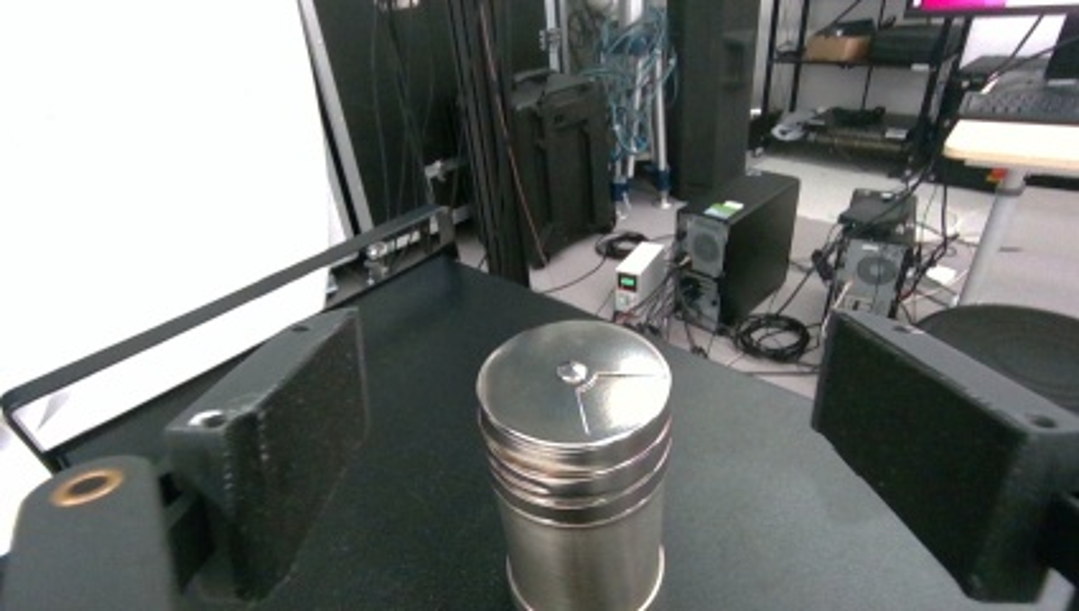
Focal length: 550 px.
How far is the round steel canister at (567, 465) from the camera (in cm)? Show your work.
Physical size ≈ 3.6 cm
Opposite edges: (489, 465), (665, 465)
Apparent size = 665 − 489 = 176 px
Distance from the camera = focal length × physical size ÷ apparent size = 550 × 3.6 ÷ 176 = 11.2 cm
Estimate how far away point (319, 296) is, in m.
1.797
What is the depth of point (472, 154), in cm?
128.3
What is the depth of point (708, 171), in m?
2.275
